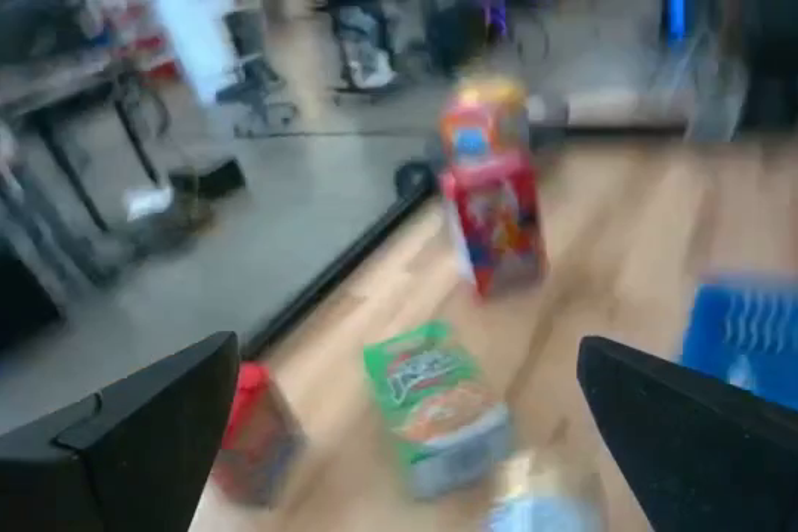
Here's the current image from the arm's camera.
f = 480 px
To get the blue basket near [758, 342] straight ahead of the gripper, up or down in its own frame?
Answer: In gripper coordinates, the vertical direction toward the blue basket near [758, 342] is down.
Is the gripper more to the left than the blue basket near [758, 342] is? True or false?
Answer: true
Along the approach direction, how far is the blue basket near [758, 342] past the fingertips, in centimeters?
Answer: The forward distance from the fingertips along the tool axis to the blue basket near [758, 342] is 20.9 centimeters.
